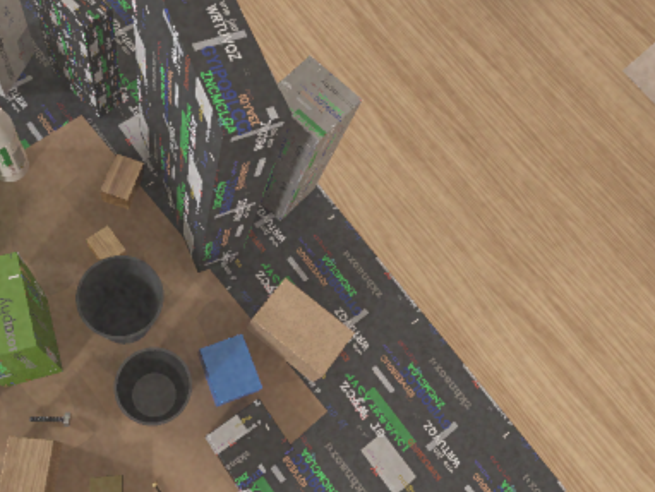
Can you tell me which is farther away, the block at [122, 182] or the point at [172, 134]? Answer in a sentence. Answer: That would be the block at [122, 182].
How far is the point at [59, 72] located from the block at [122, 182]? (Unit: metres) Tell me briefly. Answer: Somewhere around 0.183 meters.
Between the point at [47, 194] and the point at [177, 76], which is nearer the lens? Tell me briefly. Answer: The point at [177, 76], it seems.
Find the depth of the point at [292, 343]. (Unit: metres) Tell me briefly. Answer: Close to 0.680 meters.
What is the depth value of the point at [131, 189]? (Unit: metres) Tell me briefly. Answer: Roughly 0.715 meters from the viewpoint.
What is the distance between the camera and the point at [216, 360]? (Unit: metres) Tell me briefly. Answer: Estimated at 0.668 meters.
